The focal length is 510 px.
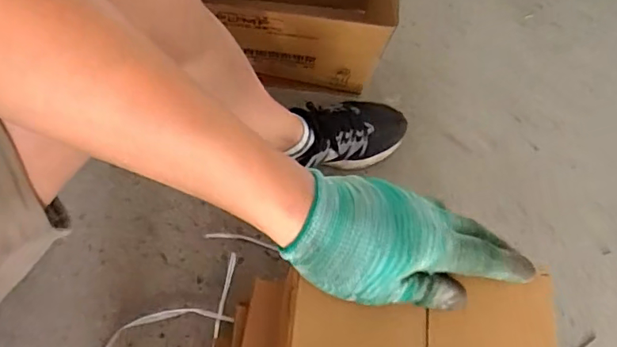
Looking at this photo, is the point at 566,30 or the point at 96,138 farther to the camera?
the point at 566,30

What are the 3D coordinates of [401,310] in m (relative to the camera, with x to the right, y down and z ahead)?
(0.066, 0.098, 0.387)

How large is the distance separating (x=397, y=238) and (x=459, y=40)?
72.2cm

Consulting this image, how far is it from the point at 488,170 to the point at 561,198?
119 millimetres

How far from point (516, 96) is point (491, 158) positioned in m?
0.134

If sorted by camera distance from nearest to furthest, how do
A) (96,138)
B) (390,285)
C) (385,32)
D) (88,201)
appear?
1. (96,138)
2. (390,285)
3. (385,32)
4. (88,201)

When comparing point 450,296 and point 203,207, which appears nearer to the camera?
point 450,296

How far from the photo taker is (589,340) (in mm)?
800

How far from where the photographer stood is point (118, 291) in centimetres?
73.0

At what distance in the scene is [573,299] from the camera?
32.33 inches

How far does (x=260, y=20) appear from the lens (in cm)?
68.4

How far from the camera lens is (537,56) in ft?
3.175

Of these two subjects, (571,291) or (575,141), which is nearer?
(571,291)

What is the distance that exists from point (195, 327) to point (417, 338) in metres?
0.422

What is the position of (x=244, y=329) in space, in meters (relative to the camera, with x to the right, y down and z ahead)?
(-0.073, 0.170, 0.575)

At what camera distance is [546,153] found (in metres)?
0.900

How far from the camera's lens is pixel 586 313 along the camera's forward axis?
0.815m

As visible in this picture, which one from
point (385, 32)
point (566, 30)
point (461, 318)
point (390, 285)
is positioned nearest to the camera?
point (390, 285)

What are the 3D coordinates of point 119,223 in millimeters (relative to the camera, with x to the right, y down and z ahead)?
(-293, 76, 769)

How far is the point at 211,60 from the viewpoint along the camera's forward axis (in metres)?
0.457

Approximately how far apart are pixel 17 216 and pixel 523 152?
0.780m

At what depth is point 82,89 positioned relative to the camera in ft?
0.908

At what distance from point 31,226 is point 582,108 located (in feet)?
2.952
